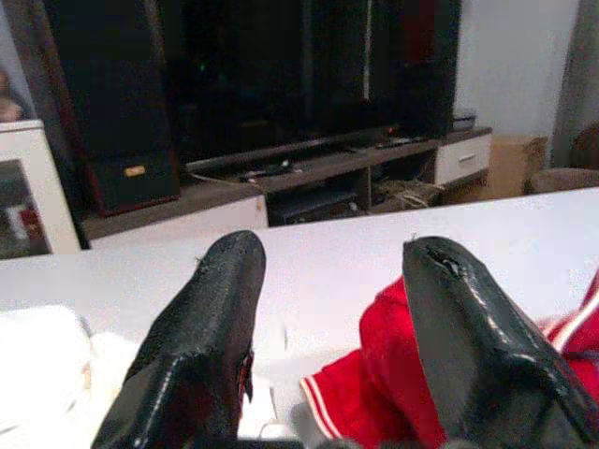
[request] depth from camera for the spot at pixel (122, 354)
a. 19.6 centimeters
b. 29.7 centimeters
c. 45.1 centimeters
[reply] b
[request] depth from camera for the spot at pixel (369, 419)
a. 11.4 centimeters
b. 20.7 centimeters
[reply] b
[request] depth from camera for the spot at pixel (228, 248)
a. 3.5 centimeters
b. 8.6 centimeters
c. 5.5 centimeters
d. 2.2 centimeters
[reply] b
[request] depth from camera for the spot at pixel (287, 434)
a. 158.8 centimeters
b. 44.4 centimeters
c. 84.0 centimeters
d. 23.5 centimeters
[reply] d
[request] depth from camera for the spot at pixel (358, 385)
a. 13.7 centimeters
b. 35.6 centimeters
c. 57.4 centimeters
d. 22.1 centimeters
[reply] d
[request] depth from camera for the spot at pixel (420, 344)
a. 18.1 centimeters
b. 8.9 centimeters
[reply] b
